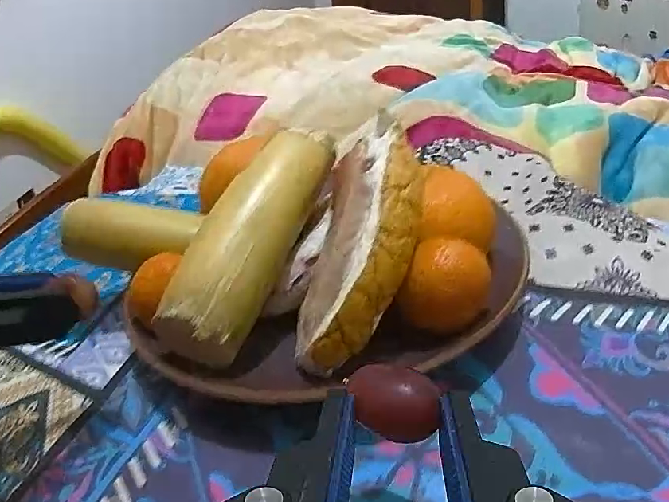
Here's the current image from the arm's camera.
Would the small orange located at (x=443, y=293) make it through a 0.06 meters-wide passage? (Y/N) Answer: Y
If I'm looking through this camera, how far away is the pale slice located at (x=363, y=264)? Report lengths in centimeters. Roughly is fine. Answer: 16 centimeters
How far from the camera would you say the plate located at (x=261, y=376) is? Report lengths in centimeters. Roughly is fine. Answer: 18 centimeters
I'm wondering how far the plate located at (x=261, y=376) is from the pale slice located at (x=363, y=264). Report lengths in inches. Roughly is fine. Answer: 2 inches
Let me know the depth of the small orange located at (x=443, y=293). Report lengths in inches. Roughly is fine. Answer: 7 inches
